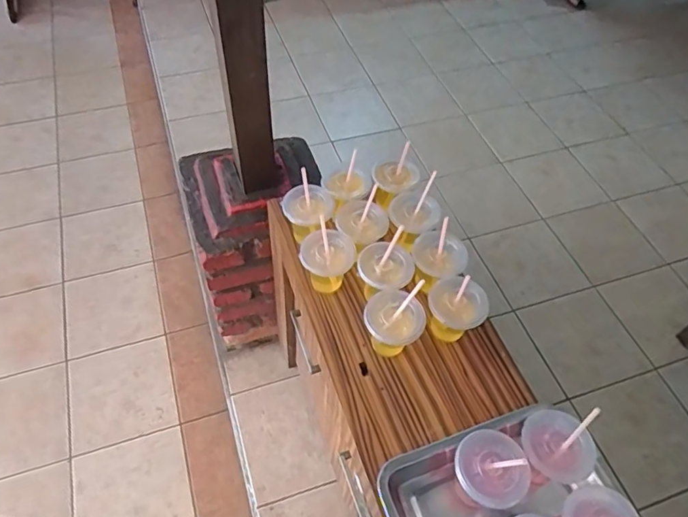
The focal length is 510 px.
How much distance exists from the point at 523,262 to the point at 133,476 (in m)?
1.33

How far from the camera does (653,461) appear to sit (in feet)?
4.41

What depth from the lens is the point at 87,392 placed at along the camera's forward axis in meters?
1.45

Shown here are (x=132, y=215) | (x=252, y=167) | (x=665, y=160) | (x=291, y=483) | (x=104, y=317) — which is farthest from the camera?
(x=665, y=160)

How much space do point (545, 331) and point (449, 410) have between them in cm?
87.2

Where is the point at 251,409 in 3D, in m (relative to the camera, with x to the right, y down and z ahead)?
(-0.249, 0.405, 1.365)

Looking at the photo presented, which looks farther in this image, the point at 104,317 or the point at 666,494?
the point at 104,317

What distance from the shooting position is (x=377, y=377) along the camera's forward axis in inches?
32.11

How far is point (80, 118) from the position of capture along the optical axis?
203.5 centimetres

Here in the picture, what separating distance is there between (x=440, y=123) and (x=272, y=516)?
154.1 cm

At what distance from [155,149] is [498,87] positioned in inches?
56.64

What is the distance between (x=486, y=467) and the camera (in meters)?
0.65

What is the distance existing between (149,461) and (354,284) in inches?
34.89

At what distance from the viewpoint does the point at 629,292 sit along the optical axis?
1632 mm

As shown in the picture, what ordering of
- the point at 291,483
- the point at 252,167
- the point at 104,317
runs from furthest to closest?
the point at 104,317 → the point at 291,483 → the point at 252,167

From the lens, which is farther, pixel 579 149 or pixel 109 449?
pixel 579 149

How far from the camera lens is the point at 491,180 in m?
1.90

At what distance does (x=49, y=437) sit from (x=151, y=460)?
0.950 feet

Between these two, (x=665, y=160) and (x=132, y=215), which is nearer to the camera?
(x=132, y=215)

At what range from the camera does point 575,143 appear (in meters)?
2.01

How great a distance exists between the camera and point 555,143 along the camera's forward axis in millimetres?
2014

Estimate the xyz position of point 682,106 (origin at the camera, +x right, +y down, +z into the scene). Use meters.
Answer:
(1.413, -0.635, 2.172)

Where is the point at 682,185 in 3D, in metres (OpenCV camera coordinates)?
(1.237, -0.267, 1.898)
